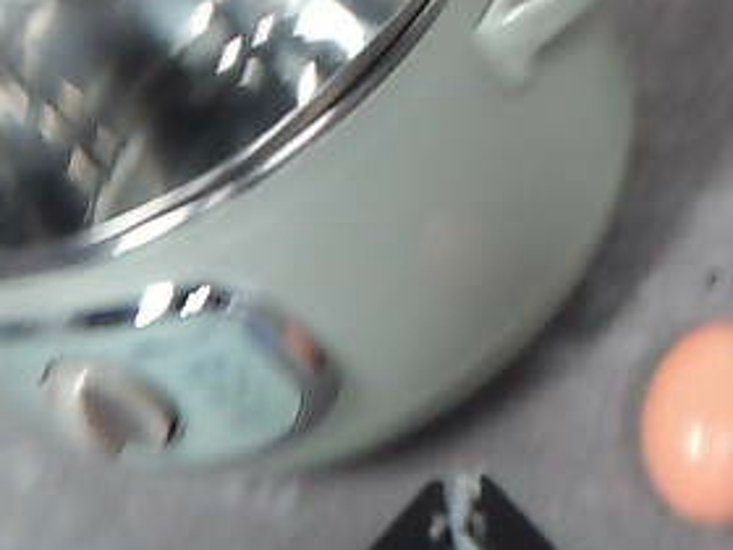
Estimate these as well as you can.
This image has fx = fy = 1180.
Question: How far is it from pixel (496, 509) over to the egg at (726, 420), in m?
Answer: Estimated: 0.205 m.

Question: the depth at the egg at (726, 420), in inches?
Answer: Looks like 12.2 in.

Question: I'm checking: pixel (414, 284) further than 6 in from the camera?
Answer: Yes

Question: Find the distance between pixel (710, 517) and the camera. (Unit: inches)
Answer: The depth is 12.3 in.

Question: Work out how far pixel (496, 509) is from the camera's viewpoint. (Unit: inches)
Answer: Pixel (496, 509) sits about 4.8 in away.

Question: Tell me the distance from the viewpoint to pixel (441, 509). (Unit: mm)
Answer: About 121 mm.

